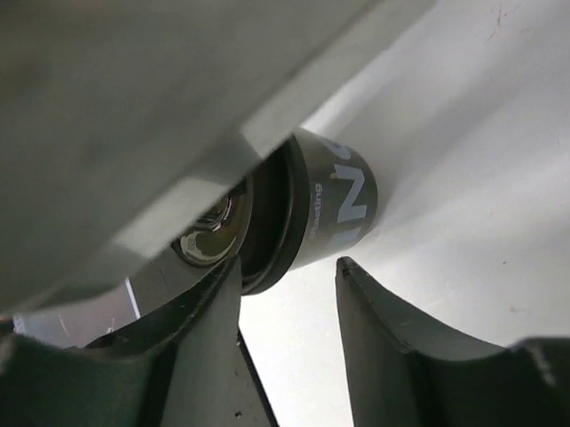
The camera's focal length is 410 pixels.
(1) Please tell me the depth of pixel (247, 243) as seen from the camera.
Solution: About 0.160 m
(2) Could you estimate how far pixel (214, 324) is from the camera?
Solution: About 0.094 m
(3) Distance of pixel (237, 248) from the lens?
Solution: About 0.160 m
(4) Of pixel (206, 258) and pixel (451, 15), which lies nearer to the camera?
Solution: Pixel (206, 258)
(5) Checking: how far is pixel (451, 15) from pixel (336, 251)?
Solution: About 0.136 m
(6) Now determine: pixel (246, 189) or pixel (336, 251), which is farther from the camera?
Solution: Pixel (336, 251)
